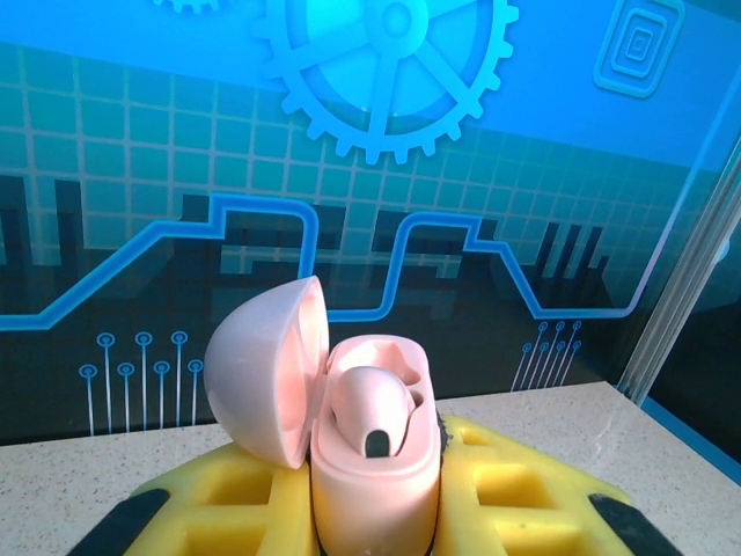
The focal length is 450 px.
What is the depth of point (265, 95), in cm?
44.0
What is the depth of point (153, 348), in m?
0.505
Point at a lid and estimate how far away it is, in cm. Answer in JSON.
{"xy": [266, 353], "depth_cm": 6.3}
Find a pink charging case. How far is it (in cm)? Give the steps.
Position in the image: (359, 404)
Edge pixels: (249, 300), (435, 523)
Apparent size = √((435 − 249)² + (523 − 300)²) = 290 px
Actual size ≈ 4.5 cm
Depth = focal length × actual size ÷ apparent size = 450 × 4.5 ÷ 290 = 7.0 cm
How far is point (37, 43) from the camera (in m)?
0.364
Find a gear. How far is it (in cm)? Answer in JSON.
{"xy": [395, 39], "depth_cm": 46.0}
